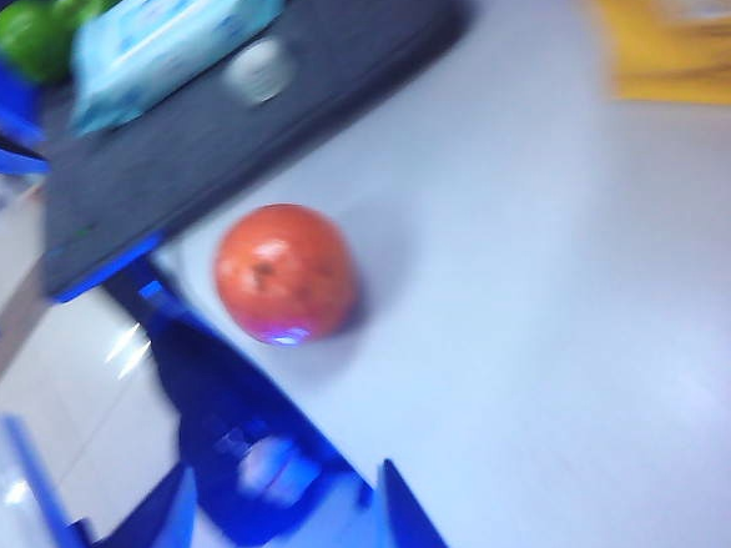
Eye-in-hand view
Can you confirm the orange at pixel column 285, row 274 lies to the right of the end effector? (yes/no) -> no
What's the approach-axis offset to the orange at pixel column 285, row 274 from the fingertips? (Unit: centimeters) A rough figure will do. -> about 17cm
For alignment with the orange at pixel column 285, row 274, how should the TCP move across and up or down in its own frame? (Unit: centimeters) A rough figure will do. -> 2cm to the left, then 8cm down
